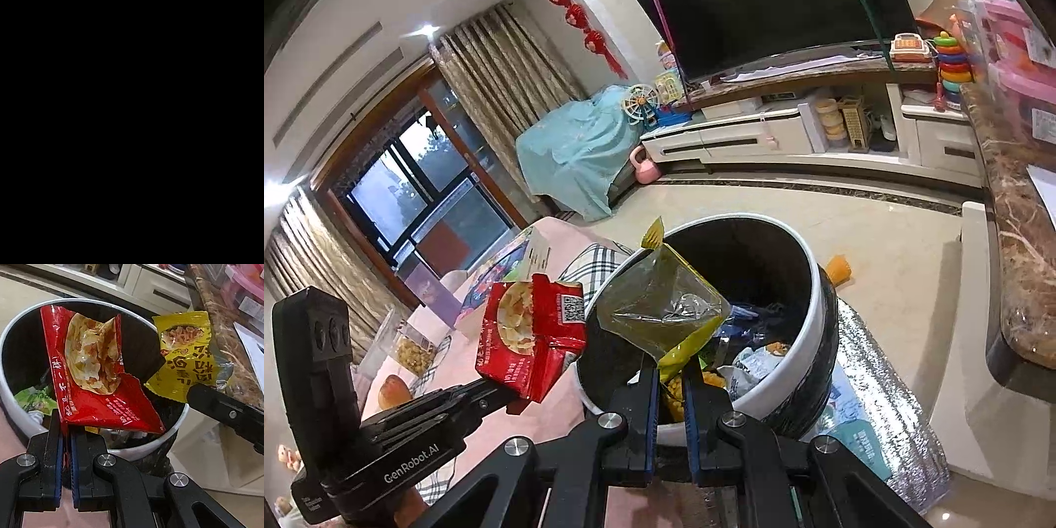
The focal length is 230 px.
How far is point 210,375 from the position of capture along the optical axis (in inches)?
6.11

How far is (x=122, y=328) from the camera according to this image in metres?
0.295

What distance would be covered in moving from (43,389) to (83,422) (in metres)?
0.191

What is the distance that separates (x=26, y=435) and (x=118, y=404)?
9.4 centimetres

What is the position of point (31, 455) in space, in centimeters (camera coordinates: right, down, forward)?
(-3.4, 2.3, 7.7)

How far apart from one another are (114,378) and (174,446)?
1.836ft

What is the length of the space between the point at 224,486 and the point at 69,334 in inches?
29.56

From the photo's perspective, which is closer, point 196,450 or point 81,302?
point 81,302

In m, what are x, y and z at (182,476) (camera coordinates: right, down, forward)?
(0.019, 0.028, 0.077)

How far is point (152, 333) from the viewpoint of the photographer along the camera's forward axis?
11.17 inches

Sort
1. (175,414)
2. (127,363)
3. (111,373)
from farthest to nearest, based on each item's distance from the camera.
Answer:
(127,363) > (175,414) > (111,373)

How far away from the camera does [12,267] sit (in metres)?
1.056

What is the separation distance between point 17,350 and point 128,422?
171 mm

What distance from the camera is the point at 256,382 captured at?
0.413m

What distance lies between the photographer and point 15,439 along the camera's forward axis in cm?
16.4

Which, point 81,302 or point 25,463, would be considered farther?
point 81,302

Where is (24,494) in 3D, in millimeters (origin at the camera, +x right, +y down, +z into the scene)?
(-32, 33, 65)

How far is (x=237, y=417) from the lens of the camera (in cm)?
13.9

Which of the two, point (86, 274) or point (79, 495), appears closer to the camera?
point (79, 495)

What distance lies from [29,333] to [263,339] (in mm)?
594

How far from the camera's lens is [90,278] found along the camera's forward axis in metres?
1.071

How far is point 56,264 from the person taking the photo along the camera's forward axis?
1.029 meters

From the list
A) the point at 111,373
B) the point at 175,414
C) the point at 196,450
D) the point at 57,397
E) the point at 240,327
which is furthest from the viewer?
the point at 196,450
